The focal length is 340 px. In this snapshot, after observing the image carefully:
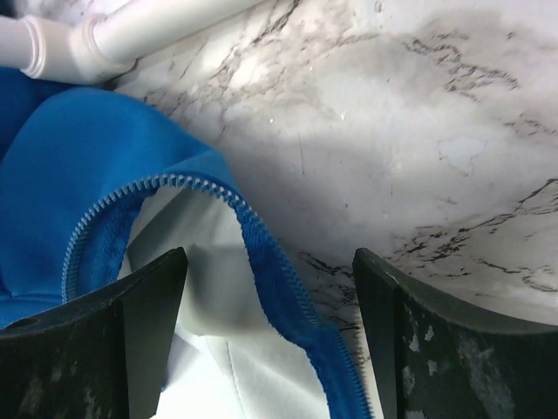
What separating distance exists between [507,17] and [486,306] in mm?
102

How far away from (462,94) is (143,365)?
0.461 feet

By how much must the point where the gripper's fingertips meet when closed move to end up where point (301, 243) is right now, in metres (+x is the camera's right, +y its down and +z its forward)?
(0.015, -0.004, 0.021)

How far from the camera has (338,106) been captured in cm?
14.8

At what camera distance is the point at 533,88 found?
4.36 inches

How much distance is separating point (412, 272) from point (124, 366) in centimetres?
11.1

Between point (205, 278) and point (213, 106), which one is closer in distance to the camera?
point (205, 278)

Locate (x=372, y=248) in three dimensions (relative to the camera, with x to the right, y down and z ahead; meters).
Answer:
(0.040, 0.016, 0.150)

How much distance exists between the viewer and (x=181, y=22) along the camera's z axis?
17.1 cm

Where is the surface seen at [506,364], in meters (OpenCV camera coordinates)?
(0.033, 0.022, 0.049)

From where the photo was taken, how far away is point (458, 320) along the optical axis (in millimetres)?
70

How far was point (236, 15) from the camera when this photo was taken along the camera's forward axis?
0.169 m

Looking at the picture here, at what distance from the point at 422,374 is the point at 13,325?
0.090 m

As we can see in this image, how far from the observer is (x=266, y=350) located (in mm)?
165

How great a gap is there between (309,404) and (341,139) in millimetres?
133

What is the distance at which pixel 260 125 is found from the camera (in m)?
0.173

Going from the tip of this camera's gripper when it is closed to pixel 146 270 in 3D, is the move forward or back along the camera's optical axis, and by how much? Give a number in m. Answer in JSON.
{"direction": "back", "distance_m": 0.033}

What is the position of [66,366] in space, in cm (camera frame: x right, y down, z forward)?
(-4.3, 3.1, 6.8)

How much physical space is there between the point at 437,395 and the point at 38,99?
24.4 centimetres

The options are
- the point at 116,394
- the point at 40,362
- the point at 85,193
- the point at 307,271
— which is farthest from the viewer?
the point at 85,193

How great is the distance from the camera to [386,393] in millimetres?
103

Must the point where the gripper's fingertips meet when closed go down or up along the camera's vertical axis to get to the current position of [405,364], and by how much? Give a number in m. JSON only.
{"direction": "down", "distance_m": 0.019}

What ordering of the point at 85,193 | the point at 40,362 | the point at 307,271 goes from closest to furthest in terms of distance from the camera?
the point at 40,362 → the point at 307,271 → the point at 85,193

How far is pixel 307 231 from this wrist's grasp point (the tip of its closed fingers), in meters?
0.028

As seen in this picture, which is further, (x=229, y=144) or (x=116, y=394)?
(x=229, y=144)

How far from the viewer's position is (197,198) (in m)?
0.144
